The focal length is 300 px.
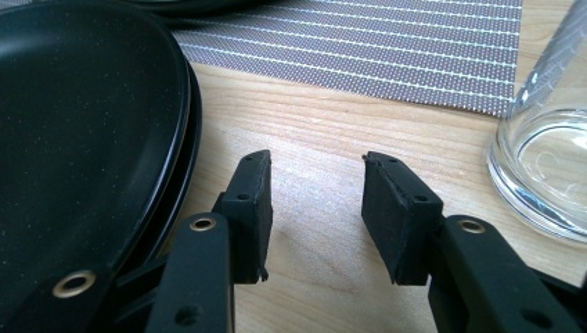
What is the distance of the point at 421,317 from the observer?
9.4 cm

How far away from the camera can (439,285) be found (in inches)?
2.69

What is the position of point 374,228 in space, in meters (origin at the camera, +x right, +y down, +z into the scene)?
(0.025, 0.019, 0.092)

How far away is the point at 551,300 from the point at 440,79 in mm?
120

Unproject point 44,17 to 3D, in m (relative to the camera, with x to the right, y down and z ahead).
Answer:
(-0.138, -0.084, 0.167)

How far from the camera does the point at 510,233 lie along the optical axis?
104mm

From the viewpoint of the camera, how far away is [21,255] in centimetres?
10.9

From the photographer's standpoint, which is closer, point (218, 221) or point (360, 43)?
point (218, 221)

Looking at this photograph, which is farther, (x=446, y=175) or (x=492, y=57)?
(x=492, y=57)

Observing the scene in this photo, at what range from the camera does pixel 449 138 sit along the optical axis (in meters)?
0.128

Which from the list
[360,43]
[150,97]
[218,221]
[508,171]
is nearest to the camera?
[218,221]

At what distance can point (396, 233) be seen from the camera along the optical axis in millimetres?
75

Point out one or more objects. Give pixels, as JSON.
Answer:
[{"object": "clear drinking glass", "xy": [547, 160]}]

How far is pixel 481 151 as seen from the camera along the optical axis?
0.123 meters

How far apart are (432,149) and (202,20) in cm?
17.1

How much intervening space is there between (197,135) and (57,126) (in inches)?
3.34

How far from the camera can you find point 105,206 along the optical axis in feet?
0.362
